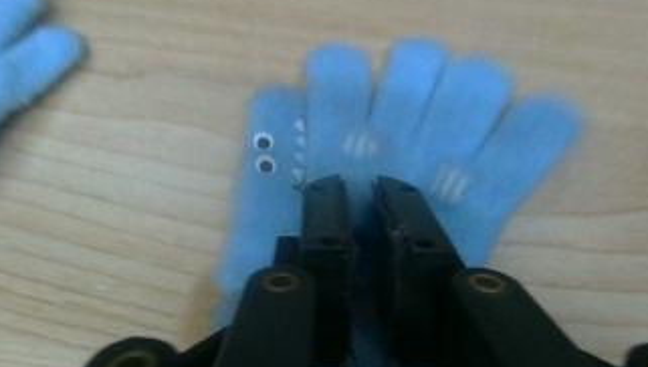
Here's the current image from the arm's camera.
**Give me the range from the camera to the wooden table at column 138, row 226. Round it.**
roughly 5 inches

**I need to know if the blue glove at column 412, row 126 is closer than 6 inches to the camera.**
yes

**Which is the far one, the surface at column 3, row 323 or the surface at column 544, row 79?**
the surface at column 544, row 79

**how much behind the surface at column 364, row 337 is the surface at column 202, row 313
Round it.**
roughly 1 inch

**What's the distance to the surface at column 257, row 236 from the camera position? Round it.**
roughly 4 inches

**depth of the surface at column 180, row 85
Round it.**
roughly 5 inches

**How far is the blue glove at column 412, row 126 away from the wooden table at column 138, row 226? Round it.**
roughly 3 inches

